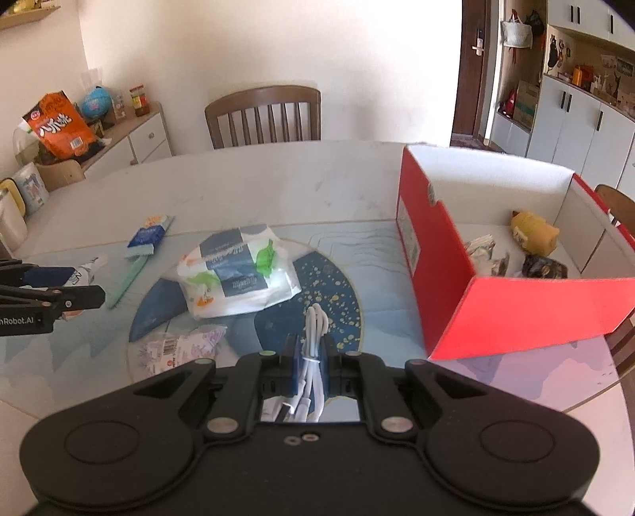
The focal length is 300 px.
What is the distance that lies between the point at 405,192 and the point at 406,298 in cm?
11.9

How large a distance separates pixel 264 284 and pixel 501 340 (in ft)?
0.74

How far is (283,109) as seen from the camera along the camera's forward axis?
1.05 m

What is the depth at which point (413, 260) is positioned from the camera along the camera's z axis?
29.7cm

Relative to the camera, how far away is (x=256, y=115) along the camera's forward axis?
3.453 ft

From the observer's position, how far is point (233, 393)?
0.233ft

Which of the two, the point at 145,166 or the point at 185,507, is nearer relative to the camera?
the point at 185,507

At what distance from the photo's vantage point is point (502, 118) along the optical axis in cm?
206.5

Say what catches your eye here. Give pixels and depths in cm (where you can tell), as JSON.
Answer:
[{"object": "barcode", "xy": [170, 345], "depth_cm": 21.3}, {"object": "bundled white USB cable", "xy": [313, 341]}, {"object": "open red cardboard box", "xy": [512, 313], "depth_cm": 18.2}, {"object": "round blue-patterned mat", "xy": [341, 293], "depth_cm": 29.8}, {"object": "crumpled silvery wrapper", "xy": [482, 249], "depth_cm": 27.0}, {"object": "wooden chair", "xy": [264, 97], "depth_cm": 98.2}]

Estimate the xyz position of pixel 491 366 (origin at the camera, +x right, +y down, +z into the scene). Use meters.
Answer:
(0.166, 0.086, 0.226)

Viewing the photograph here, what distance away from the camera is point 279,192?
44.4cm

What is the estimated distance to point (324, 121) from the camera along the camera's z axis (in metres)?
1.13

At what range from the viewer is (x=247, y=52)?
0.90m

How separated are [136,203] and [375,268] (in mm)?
434

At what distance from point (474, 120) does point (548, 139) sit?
1.09 m

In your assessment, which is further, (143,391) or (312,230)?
(312,230)

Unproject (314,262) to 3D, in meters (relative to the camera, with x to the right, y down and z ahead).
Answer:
(0.004, -0.011, 0.332)

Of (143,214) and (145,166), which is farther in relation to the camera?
(145,166)
